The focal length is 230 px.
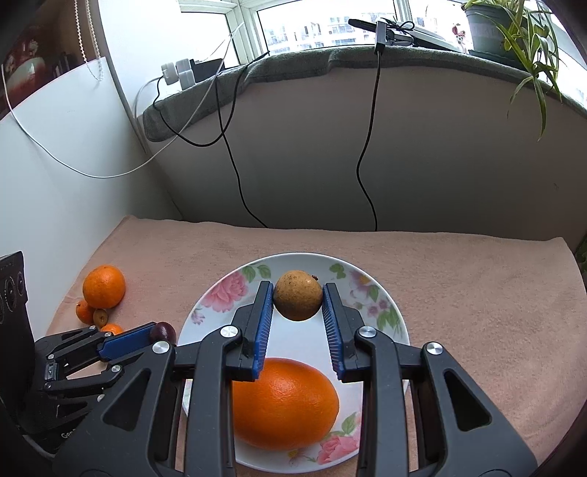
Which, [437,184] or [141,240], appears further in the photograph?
[141,240]

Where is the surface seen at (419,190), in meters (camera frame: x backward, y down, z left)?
(-0.322, -0.067, -0.202)

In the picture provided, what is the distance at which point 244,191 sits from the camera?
0.43 metres

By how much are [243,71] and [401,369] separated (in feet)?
1.22

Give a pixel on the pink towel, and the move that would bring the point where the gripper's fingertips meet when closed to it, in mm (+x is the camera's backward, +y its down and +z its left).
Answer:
[477, 294], offset (-25, 22, -169)

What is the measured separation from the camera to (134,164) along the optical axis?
426 millimetres

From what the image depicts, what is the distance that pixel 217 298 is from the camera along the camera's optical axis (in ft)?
0.62

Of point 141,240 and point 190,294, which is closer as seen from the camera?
point 190,294

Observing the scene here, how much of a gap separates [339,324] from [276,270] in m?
0.12

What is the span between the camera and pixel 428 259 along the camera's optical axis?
196mm

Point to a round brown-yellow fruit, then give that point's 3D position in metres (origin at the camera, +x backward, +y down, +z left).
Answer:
(298, 300), at (-0.106, 0.033, -0.002)

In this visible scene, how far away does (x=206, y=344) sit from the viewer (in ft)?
0.22

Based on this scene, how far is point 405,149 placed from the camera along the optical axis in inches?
11.28

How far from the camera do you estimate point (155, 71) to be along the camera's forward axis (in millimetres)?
395

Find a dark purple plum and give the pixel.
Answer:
(163, 331)

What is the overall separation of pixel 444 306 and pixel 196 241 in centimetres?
30.4

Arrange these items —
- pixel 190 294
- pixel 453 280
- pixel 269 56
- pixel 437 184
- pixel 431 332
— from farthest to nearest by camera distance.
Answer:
pixel 437 184
pixel 269 56
pixel 190 294
pixel 453 280
pixel 431 332

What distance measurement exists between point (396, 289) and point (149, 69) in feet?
2.26

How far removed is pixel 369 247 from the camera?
8.87 inches

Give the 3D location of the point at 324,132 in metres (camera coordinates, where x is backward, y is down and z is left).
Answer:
(-0.306, -0.145, -0.042)
